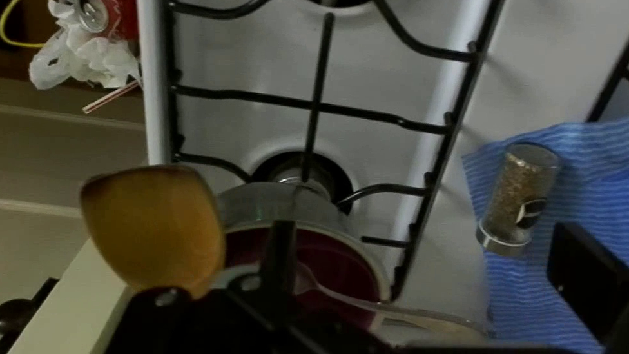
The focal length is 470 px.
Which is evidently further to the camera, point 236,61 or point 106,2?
point 106,2

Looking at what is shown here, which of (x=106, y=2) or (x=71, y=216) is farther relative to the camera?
(x=71, y=216)

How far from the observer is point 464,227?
1.442 feet

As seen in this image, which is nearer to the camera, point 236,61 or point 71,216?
point 236,61

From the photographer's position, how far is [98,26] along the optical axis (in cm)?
58.3

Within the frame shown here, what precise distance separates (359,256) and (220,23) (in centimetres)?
20.3

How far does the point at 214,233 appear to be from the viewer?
270mm

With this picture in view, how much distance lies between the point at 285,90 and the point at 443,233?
0.199m

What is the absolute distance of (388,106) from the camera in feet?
1.300

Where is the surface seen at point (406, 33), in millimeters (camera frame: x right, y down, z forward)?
(62, -96, 316)

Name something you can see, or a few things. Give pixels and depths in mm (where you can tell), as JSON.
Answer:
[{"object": "glass jar", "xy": [518, 200]}, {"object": "white stovetop", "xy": [515, 75], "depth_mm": 355}, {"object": "metal spoon", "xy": [359, 302], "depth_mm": 335}, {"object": "blue striped cloth", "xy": [624, 177], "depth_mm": 363}]

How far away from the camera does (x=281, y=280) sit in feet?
0.401

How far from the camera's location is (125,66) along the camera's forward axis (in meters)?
0.621

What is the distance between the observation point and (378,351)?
84mm

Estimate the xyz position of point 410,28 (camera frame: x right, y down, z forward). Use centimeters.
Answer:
(7.3, -11.3, 35.9)

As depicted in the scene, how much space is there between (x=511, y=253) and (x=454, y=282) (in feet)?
0.325

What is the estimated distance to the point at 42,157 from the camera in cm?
114.1

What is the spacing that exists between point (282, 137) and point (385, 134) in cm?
9.0
